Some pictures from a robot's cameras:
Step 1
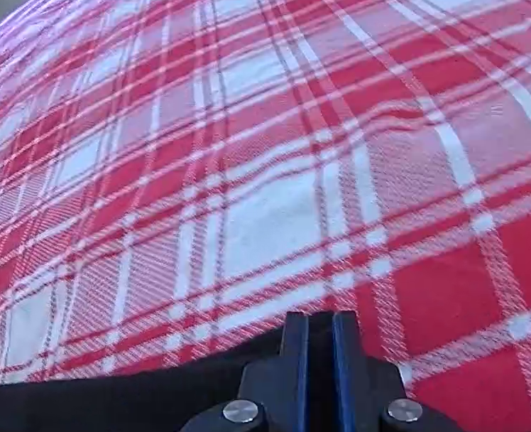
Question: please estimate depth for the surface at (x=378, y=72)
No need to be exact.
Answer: 22 centimetres.

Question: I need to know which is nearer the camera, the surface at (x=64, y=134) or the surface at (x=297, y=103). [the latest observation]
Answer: The surface at (x=297, y=103).

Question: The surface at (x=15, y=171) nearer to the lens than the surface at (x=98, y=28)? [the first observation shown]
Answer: Yes.

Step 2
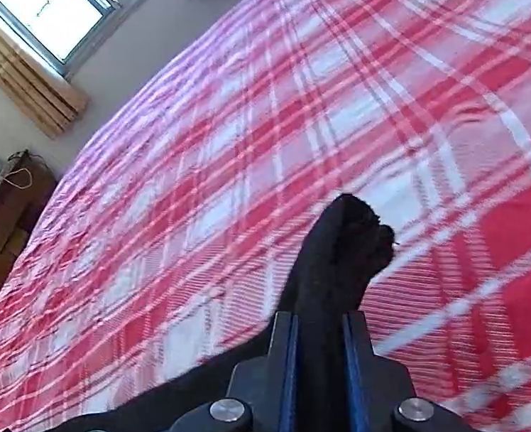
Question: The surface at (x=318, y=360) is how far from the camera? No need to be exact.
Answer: 10 centimetres.

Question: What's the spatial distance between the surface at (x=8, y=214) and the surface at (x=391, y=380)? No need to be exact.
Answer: 290 centimetres.

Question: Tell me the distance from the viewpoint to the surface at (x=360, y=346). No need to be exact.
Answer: 10 centimetres.

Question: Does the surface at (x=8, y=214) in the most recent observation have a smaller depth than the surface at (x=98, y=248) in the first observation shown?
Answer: No.

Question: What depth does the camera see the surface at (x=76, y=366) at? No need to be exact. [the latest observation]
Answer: 43 centimetres.

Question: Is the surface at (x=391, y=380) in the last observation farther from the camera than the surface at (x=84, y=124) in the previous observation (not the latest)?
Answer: No.

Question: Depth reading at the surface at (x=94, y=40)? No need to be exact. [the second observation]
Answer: 237 centimetres.

